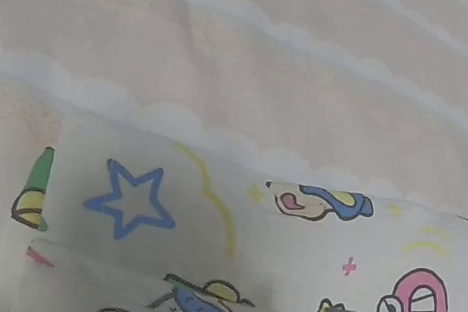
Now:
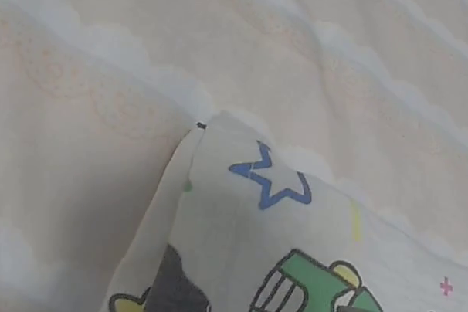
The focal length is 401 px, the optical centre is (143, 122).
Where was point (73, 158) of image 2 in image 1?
out of view
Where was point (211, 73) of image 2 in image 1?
[65, 50]
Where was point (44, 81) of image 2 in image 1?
out of view
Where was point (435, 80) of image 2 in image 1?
[325, 17]
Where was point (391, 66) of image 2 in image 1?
[271, 11]
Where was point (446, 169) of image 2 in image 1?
[344, 101]
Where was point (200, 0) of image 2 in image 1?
out of view
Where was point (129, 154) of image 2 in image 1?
out of view
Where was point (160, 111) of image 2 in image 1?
[15, 94]
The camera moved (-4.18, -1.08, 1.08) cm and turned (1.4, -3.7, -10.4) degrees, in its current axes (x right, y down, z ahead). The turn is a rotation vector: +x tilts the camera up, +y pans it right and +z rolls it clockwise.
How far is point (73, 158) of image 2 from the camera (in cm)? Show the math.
Match in image 1: out of view, so can't triangulate
Depth by eye ≈ 12.2 cm
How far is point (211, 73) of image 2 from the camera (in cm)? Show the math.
Match in image 1: (65, 50)
Lens distortion: small
With the camera's turn undone = (65, 50) rotated by (-1.4, 3.7, 10.4) degrees = (105, 50)
Shift in x = 105 − 211 = -106 px
Pixels from centre = 105 − 143 = -38 px
Depth = (focal length × move right − pixels from centre × move ahead) ÷ shift = (401 × (-4.18) − (-38) × 1.08) ÷ (-106) = (-1676.18 − (-41.04)) ÷ (-106) = -1635.14 ÷ (-106) = 15.4 cm
